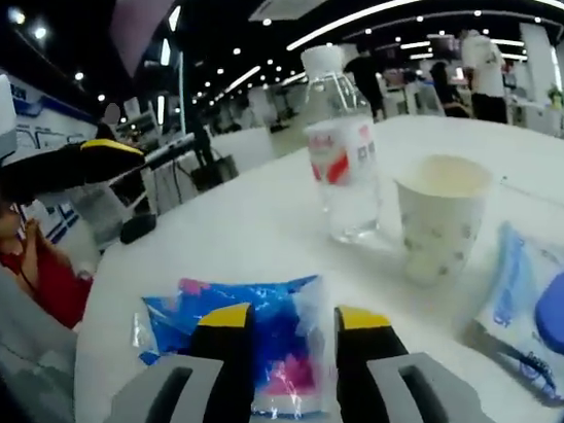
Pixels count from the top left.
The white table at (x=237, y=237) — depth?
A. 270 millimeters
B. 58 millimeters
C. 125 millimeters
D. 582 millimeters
A

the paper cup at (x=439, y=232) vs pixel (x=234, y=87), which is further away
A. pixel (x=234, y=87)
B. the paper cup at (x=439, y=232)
A

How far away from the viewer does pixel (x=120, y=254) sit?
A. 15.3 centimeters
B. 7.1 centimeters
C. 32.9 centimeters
C

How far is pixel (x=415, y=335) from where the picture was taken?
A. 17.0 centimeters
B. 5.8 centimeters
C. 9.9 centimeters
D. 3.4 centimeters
C

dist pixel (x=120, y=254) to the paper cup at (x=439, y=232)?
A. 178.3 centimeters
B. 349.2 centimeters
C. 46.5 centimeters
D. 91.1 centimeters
C

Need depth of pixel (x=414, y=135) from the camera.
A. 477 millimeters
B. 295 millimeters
A

